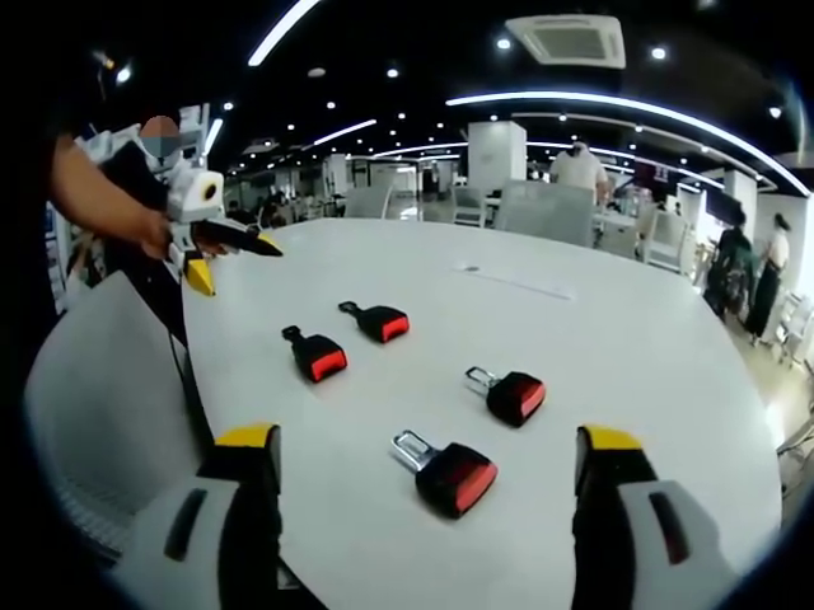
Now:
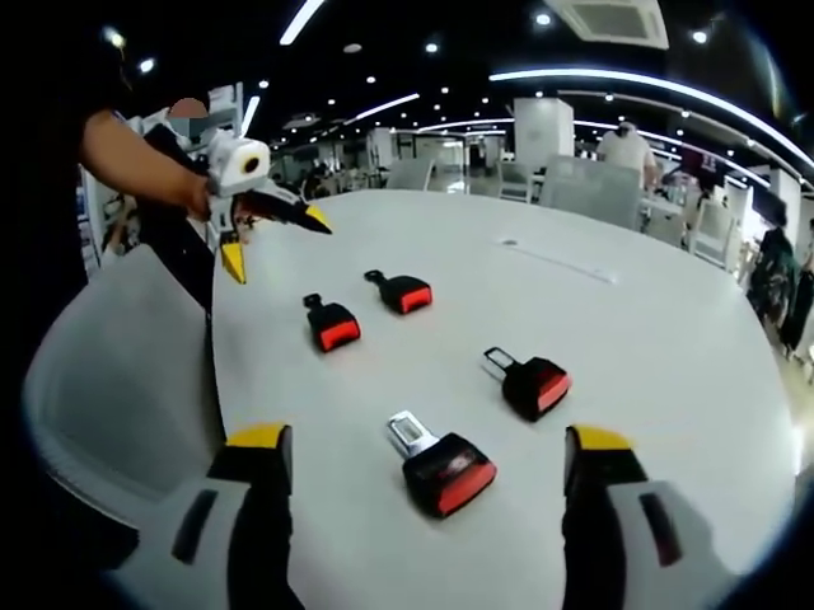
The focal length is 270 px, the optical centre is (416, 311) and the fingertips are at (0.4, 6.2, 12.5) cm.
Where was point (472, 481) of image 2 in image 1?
[479, 481]
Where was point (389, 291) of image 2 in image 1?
[368, 321]
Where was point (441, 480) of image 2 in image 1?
[455, 483]
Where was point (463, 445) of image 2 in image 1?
[466, 451]
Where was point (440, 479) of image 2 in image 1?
[454, 482]
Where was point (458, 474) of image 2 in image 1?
[468, 476]
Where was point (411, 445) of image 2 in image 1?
[417, 458]
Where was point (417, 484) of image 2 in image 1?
[433, 490]
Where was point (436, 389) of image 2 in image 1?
[427, 408]
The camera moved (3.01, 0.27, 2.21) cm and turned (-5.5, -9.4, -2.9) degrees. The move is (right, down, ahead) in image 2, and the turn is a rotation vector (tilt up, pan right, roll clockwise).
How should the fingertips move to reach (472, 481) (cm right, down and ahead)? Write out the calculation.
In image 1: (479, 481)
Lens distortion: large, but it mostly cancels out here
With the camera's turn undone = (479, 481) rotated by (5.5, 9.4, 2.9) degrees = (515, 458)
Disparity in x = 515 - 472 = 43 px
Pixels from centre = 515 - 416 = 99 px
Depth = (focal length × move right - pixels from centre × move ahead) / disparity = (270 × 3.01 - 99 × 2.21) / 43 = (812.7 - 218.79) / 43 = 593.91 / 43 = 13.8 cm
Right of the camera ≈ 3.4 cm
Down from the camera ≈ 10.4 cm
Offset = (right, down, depth) - fingertips = (3.4, 10.4, 13.8) - (0.4, 6.2, 12.5) = (3.0, 4.2, 1.3) cm
Is that point where the fingertips would close? no
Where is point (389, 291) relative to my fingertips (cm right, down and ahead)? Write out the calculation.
In image 1: (368, 321)
Lens distortion: small
With the camera's turn undone = (368, 321) rotated by (5.5, 9.4, 2.9) degrees = (413, 294)
Disparity in x = 413 - 389 = 24 px
Pixels from centre = 413 - 416 = -3 px
Depth = (focal length × move right - pixels from centre × move ahead) / disparity = (270 × 3.01 - (-3) × 2.21) / 24 = (812.7 - (-6.63)) / 24 = 819.33 / 24 = 34.1 cm
Right of the camera = (x - centre x) × depth / focal length = (389 - 416) × 34.1 / 270 = -3.4 cm
Down from the camera = (y - centre y) × depth / focal length = (291 - 311) × 34.1 / 270 = -2.5 cm
Offset = (right, down, depth) - fingertips = (-3.4, -2.5, 34.1) - (0.4, 6.2, 12.5) = (-3.8, -8.7, 21.6) cm
Is that point where the fingertips would close? no
